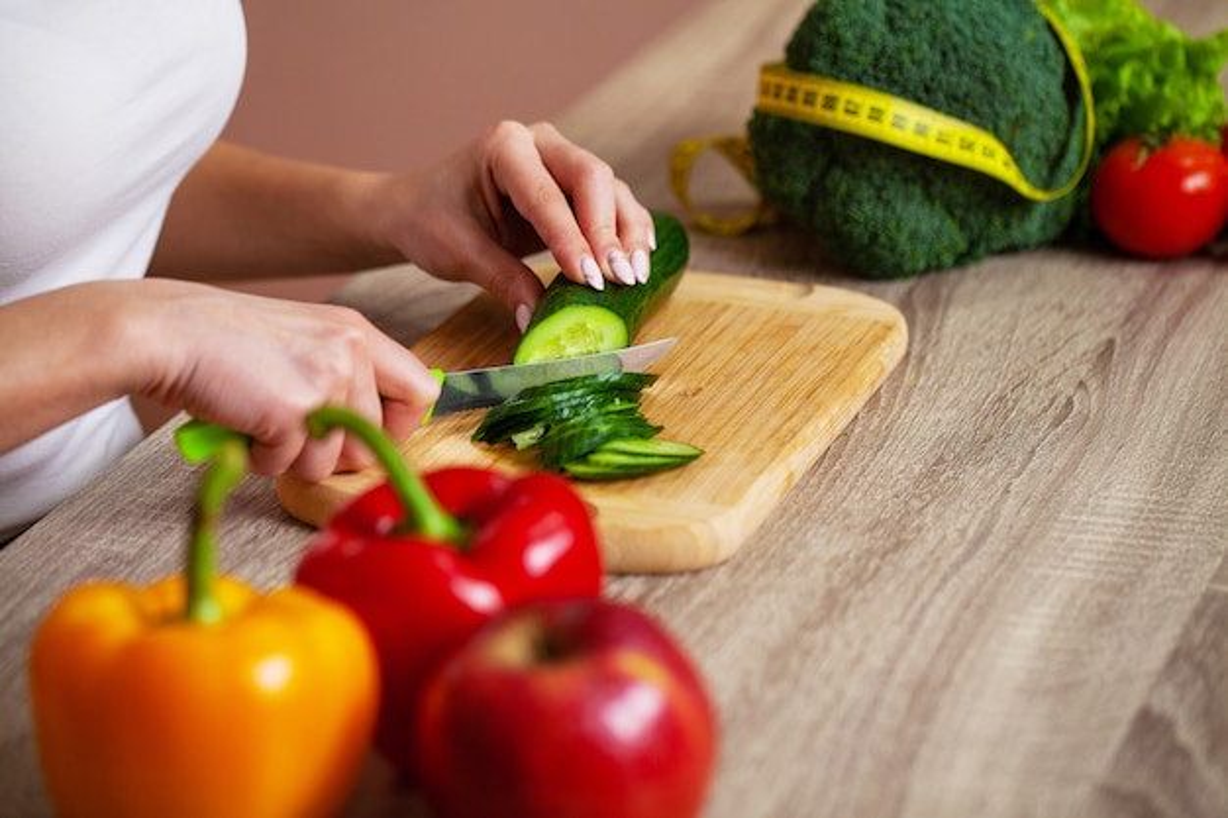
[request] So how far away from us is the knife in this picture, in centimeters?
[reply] 98.9 cm
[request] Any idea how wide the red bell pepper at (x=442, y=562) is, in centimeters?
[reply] 7.6 cm
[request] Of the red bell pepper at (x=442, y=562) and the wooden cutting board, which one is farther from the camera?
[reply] The wooden cutting board
